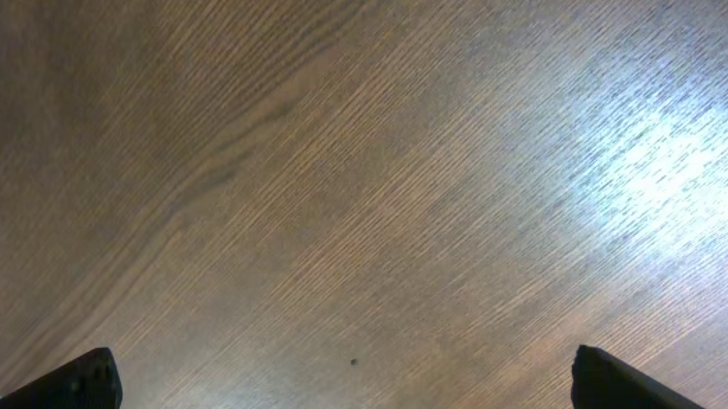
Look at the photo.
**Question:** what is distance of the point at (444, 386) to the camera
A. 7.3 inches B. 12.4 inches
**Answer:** B. 12.4 inches

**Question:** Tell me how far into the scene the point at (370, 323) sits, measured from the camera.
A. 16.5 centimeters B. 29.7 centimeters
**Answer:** B. 29.7 centimeters

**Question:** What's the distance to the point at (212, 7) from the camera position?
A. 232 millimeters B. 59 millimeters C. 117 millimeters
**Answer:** A. 232 millimeters

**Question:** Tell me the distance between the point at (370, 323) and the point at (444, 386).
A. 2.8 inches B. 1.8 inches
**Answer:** A. 2.8 inches

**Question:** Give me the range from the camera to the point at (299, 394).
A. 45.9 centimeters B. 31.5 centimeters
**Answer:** B. 31.5 centimeters

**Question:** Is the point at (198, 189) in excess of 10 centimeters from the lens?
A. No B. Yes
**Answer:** B. Yes

